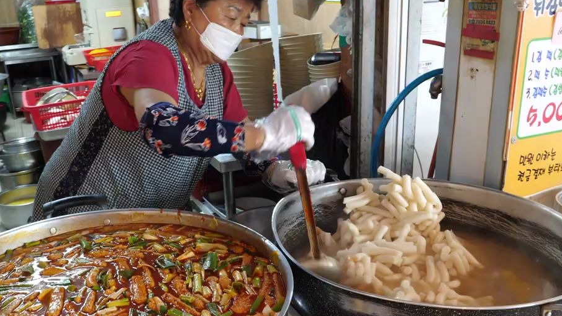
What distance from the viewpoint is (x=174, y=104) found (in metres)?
1.51

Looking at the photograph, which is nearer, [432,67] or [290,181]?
[290,181]

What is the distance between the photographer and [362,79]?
225 centimetres

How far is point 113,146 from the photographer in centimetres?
184

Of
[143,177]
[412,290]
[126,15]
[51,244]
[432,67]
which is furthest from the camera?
[126,15]

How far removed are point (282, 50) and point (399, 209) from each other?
199 centimetres

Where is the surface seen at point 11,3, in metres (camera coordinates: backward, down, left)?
(-8.86, -2.74, 4.76)

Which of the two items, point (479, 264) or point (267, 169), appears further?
point (267, 169)

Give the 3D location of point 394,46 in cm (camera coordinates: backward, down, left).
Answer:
(-220, -46, -46)

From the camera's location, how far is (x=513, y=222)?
1519mm

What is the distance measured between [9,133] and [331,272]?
7.30 meters

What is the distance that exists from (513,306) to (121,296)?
87 cm

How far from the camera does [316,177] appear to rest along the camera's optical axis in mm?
1904

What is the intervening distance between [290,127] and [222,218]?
35 centimetres

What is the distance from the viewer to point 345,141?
2770 millimetres

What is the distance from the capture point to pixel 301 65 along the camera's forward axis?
3.29 m

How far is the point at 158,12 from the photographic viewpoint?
4.76 meters

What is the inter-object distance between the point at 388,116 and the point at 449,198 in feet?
1.86

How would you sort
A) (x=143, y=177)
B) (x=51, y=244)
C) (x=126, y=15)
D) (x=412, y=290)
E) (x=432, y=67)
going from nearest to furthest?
(x=412, y=290), (x=51, y=244), (x=143, y=177), (x=432, y=67), (x=126, y=15)

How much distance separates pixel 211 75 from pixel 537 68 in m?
1.12

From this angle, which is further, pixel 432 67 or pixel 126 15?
pixel 126 15

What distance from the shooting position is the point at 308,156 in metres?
2.82

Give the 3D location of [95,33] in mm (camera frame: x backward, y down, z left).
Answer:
(-5848, -1434, 2144)
